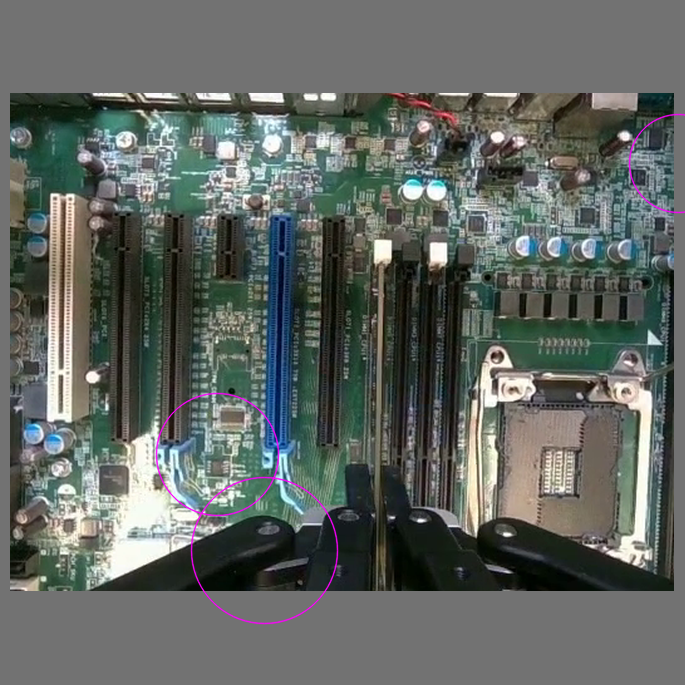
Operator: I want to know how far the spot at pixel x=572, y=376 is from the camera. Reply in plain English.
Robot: It's about 20.1 cm away.
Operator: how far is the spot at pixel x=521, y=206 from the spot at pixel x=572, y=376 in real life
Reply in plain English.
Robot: Around 7.2 cm, point to point.
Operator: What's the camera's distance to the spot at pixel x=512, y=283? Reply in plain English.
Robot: Roughly 20.1 cm from the viewpoint.
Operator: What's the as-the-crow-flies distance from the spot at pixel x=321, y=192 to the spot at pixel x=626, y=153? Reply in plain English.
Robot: That's roughly 12.6 cm.
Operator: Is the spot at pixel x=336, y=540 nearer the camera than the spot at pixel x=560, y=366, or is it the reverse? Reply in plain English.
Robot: The spot at pixel x=336, y=540 is closest.
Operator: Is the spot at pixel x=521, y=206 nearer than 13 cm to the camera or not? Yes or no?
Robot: No.
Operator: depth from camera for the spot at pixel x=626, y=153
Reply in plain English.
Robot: It's about 20.0 cm away.
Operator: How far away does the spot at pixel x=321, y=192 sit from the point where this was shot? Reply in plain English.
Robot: The spot at pixel x=321, y=192 sits about 19.7 cm away.
